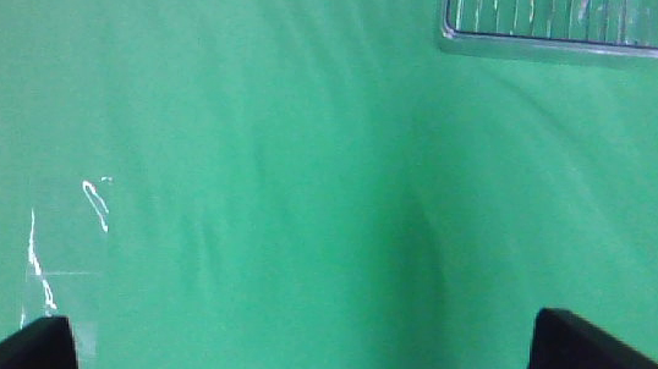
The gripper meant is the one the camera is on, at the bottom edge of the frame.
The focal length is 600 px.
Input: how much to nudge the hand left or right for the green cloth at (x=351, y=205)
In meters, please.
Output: right: 0.034 meters
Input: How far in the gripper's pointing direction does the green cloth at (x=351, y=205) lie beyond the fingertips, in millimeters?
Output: roughly 242 millimeters
